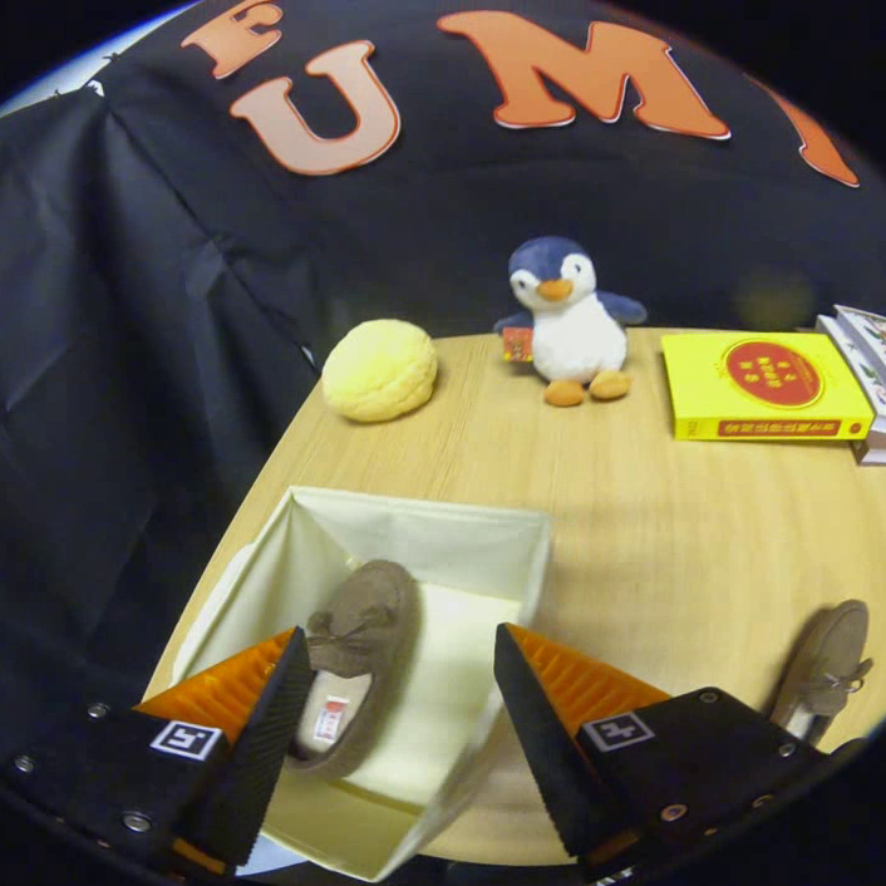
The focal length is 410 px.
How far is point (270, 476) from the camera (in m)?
0.57
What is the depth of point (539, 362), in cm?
47.1
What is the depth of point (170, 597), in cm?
74.3
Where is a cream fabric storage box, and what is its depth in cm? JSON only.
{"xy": [451, 533], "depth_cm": 25.8}
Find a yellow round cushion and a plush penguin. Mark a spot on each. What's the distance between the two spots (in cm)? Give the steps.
Yellow round cushion: at (379, 368), depth ≈ 49.3 cm
Plush penguin: at (570, 320), depth ≈ 41.2 cm
Gap in the image plane ≈ 22.4 cm
Depth gap = 49.3 − 41.2 = 8.1 cm
Distance = √(gap in the image plane² + depth gap²) = √(22.4² + 8.1²) = 23.8 cm
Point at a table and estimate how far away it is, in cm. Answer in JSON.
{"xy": [651, 527], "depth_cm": 33.5}
